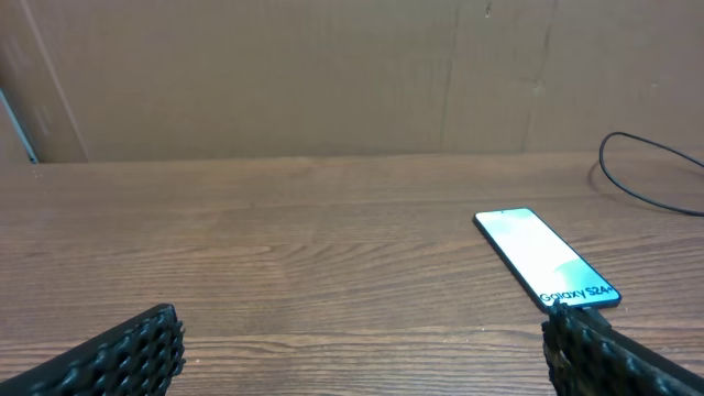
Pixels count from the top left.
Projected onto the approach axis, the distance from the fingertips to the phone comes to 20.4 centimeters.
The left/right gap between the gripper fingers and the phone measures 19.5 centimeters right.
